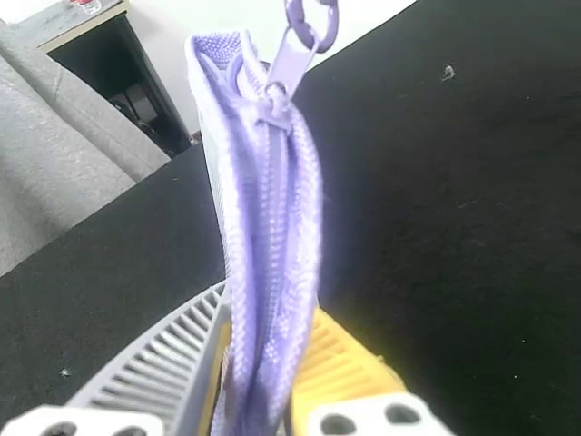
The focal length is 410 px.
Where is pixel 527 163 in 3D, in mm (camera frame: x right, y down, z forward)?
(189, -38, 318)

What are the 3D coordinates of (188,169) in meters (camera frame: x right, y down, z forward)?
(-0.105, -0.049, 0.468)

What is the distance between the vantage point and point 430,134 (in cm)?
37.3

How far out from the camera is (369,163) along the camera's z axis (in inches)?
14.77

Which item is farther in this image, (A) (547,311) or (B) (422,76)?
(B) (422,76)

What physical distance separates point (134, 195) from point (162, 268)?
0.129 m

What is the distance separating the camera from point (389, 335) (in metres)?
0.268

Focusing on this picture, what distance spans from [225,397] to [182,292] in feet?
0.855

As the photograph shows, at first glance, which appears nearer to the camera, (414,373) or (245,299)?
(245,299)

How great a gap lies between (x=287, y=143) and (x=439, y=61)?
0.396 m

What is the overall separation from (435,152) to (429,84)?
9.9 cm

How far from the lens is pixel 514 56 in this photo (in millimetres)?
404

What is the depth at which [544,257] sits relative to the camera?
0.266 m

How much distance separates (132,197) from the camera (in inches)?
18.52

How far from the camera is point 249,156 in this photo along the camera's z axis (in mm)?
106

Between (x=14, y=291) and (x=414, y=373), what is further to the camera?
(x=14, y=291)

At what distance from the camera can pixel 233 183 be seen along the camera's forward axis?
10.2 centimetres

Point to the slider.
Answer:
(270,101)
